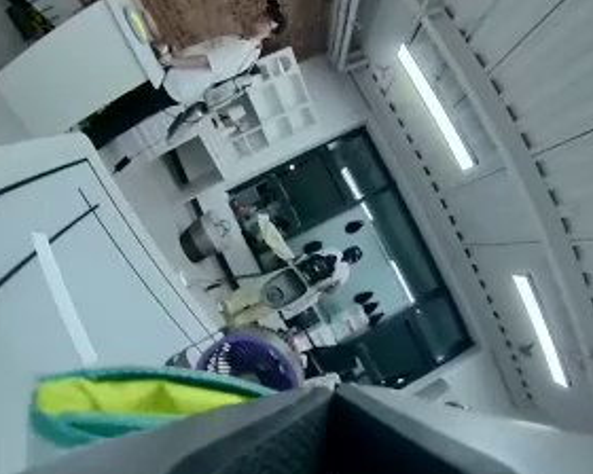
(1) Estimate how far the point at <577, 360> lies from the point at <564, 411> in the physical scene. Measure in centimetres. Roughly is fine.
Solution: 106
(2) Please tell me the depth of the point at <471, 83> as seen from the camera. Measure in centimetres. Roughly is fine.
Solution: 200
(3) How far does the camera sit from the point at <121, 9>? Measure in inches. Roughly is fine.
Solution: 51
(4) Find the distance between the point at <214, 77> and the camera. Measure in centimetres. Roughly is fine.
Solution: 189
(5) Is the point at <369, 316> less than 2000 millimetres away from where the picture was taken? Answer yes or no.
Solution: No.
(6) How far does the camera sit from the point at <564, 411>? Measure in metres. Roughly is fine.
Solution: 2.70
